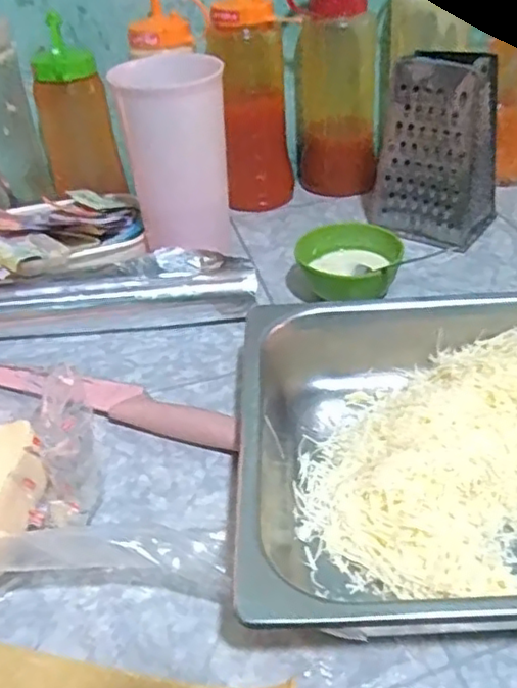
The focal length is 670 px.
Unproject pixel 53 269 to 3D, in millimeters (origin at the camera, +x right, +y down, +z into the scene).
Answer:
(-173, -63, 573)

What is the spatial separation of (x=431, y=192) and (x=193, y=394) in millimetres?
315

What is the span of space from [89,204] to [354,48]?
327 mm

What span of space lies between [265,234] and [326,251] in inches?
5.05

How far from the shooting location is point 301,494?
41.8cm

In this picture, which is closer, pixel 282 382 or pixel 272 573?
pixel 272 573

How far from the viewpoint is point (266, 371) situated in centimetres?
47.5

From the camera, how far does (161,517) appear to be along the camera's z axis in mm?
423

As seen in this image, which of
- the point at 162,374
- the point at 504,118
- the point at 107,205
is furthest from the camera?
the point at 504,118

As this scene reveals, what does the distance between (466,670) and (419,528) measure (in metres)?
0.074

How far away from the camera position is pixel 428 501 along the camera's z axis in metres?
0.383

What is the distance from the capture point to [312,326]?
49.6 centimetres

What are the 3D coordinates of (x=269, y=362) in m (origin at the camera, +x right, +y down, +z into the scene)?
(0.008, 0.014, 0.479)

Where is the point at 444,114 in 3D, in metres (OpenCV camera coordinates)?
(0.169, -0.207, 0.602)

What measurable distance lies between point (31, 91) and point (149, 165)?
215 mm

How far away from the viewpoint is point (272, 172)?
0.749 meters

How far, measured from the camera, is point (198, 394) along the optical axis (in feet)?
1.687

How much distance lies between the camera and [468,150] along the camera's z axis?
0.608 m

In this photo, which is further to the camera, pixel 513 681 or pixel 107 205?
pixel 107 205

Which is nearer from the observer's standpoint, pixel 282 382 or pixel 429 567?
pixel 429 567

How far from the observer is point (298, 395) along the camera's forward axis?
48.3cm

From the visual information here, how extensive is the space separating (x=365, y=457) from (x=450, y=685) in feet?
0.463

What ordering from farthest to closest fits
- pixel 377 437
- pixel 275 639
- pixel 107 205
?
pixel 107 205 > pixel 377 437 > pixel 275 639
